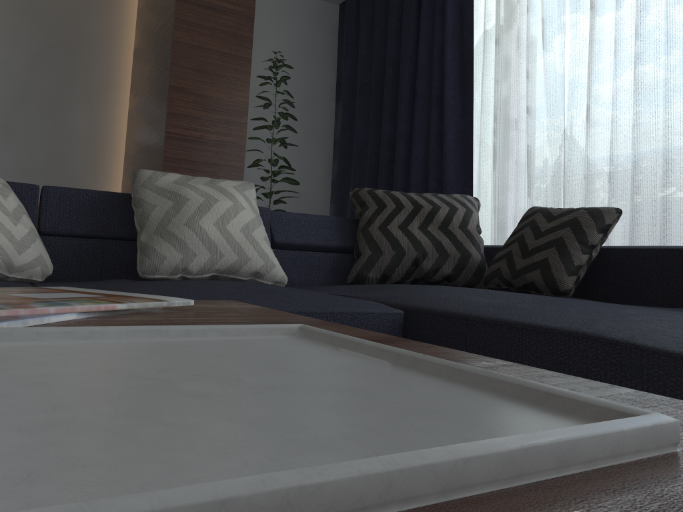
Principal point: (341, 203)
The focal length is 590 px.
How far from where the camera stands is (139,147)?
359 centimetres

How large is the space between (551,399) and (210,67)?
321cm

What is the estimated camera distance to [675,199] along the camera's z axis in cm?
249

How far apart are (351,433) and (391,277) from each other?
7.07ft

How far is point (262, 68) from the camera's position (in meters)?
4.56

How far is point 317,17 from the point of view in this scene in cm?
485

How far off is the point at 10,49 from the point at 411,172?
2.70m

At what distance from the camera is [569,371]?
44.1 inches

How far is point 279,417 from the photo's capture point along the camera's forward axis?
0.22 m

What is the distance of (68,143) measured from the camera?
3.92 meters

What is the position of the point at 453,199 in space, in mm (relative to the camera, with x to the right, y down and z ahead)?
(484, -16, 2550)

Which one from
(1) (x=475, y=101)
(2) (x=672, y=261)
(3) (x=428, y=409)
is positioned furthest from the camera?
(1) (x=475, y=101)

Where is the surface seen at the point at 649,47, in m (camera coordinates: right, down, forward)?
(1.38, -0.70, 2.64)

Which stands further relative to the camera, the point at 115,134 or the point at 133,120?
the point at 115,134

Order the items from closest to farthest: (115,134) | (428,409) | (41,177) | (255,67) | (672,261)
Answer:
(428,409), (672,261), (41,177), (115,134), (255,67)

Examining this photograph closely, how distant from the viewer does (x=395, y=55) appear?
4210 millimetres

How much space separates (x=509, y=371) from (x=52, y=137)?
407 cm

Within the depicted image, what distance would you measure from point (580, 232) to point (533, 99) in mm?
1353

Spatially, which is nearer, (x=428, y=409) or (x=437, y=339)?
(x=428, y=409)

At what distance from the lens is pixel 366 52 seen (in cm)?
454

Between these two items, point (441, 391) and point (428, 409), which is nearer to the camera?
point (428, 409)

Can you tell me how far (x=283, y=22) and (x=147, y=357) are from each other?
15.2ft

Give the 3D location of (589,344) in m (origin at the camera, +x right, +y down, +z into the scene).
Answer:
(0.46, 0.26, 1.09)
